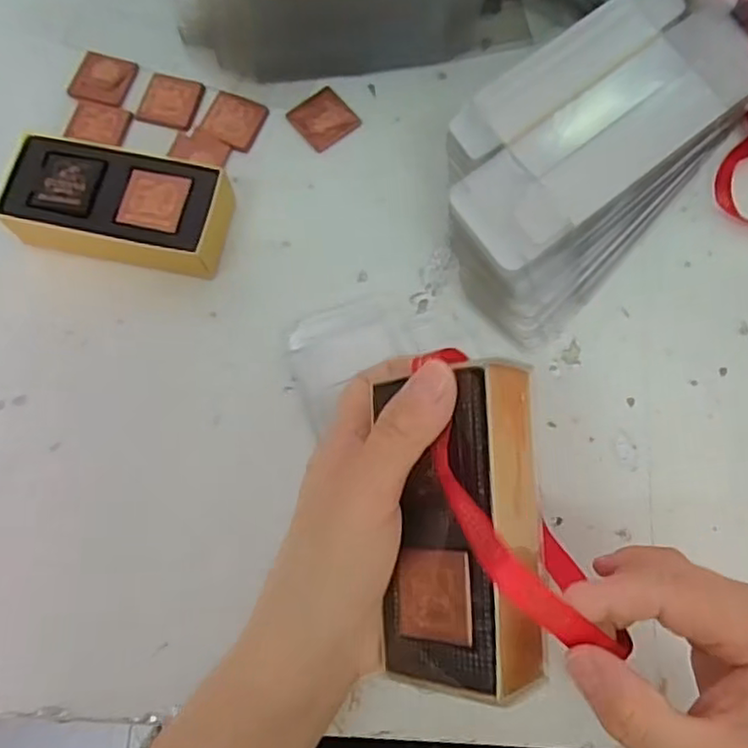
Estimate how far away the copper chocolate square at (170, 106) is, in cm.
40.1
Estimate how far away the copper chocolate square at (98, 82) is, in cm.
40.2
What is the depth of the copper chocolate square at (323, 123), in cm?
39.7
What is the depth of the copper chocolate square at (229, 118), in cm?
39.8
